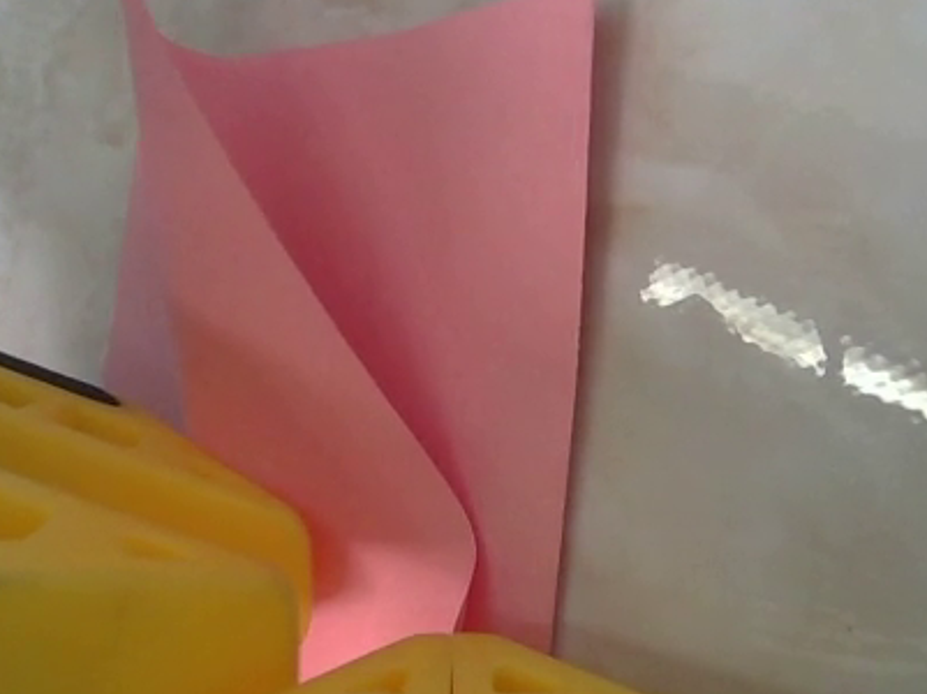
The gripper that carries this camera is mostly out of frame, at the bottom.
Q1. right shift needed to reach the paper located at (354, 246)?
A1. no

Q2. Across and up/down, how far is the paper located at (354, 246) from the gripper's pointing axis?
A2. 1.3 cm to the left / 3.3 cm up

